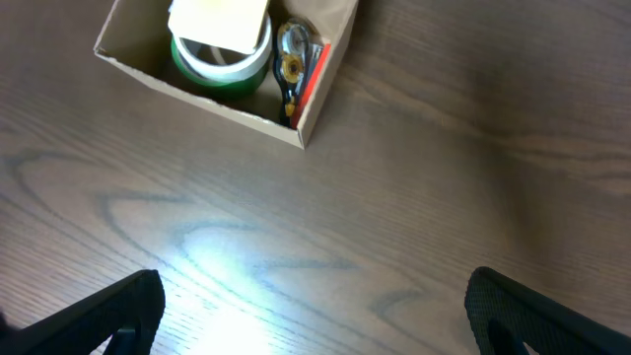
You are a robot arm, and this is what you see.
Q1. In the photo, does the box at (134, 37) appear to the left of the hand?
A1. Yes

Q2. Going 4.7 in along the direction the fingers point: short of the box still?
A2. Yes

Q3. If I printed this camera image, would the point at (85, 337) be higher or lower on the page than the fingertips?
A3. Lower

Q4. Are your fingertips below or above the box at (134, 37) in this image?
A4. Below

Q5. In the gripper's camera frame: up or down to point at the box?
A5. Up

